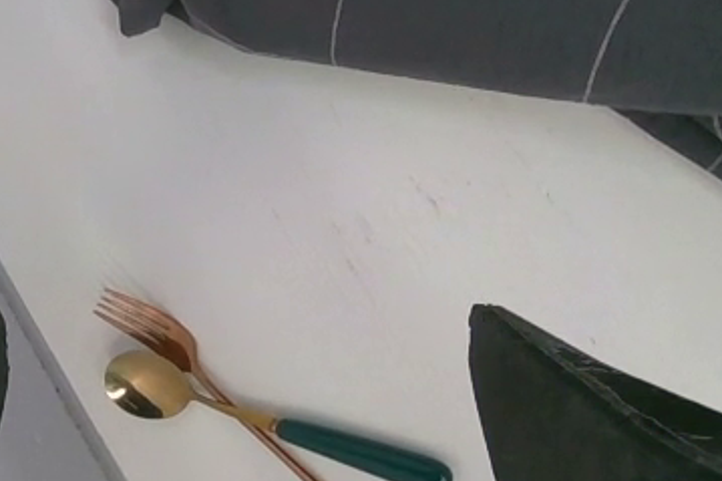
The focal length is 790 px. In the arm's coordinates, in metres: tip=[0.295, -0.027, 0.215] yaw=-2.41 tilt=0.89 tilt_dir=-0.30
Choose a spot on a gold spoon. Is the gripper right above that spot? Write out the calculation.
Gold spoon: pixel (149, 387)
Where the gripper would land: (506, 210)
Error right in the image: about -0.170 m
Error up in the image: about -0.099 m
Image right, in the arm's axes = (cos(yaw), sin(yaw)) = (cos(-2.41), sin(-2.41)) = (-0.744, -0.668)
Image up, in the arm's axes = (-sin(yaw), cos(yaw)) = (0.668, -0.744)
Move = error right * image right + error up * image up = -0.170 * (-0.744, -0.668) + (-0.099) * (0.668, -0.744) = (0.060, 0.187) m
Goal = tip + move = (0.295, -0.027) + (0.060, 0.187) = (0.355, 0.160) m
Length of the move = sqrt(0.060^2 + 0.187^2) = 0.196 m
Lined up (within 0.02 m)? 0.196 >= 0.02, so no
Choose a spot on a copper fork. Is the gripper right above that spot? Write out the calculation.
Copper fork: pixel (135, 316)
Where the gripper would land: (506, 210)
Error right in the image: about -0.195 m
Error up in the image: about -0.070 m
Image right, in the arm's axes = (cos(yaw), sin(yaw)) = (cos(-2.41), sin(-2.41)) = (-0.744, -0.668)
Image up, in the arm's axes = (-sin(yaw), cos(yaw)) = (0.668, -0.744)
Move = error right * image right + error up * image up = -0.195 * (-0.744, -0.668) + (-0.070) * (0.668, -0.744) = (0.098, 0.182) m
Goal = tip + move = (0.295, -0.027) + (0.098, 0.182) = (0.393, 0.155) m
Length of the move = sqrt(0.098^2 + 0.182^2) = 0.207 m
Lined up (within 0.02 m)? 0.207 >= 0.02, so no
